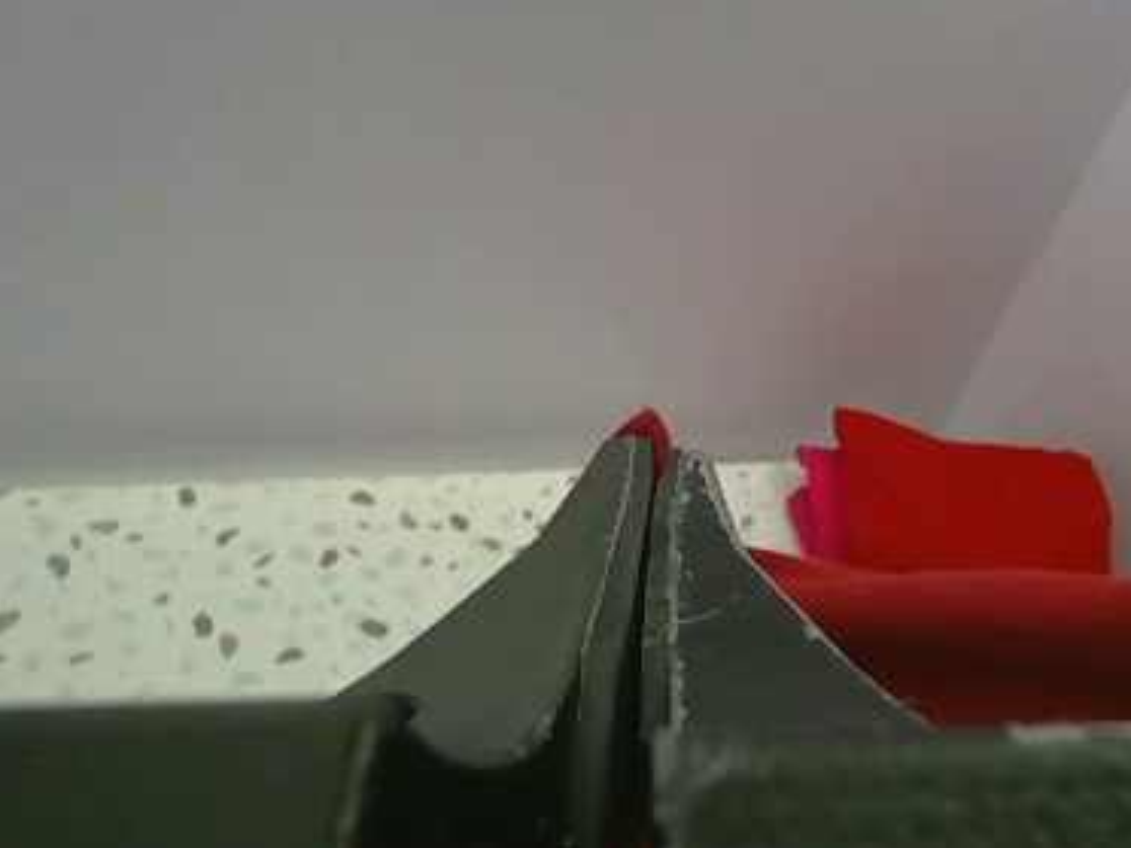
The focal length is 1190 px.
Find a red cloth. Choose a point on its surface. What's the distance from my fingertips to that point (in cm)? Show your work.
Where the fingertips would meet: at (656, 464), depth ≈ 14.8 cm
Red cloth: at (934, 503), depth ≈ 101.2 cm
Forward = object depth − fingertip depth = 101.2 − 14.8 = 86.4 cm
Right of the fingertips ≈ 19.0 cm
Down from the fingertips ≈ 17.6 cm
Straight-line distance = √(forward² + right² + down²) = √(86.4² + 19.0² + 17.6²) = 90.2 cm
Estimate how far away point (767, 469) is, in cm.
114.4
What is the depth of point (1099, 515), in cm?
100.6
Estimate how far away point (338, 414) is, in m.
0.95
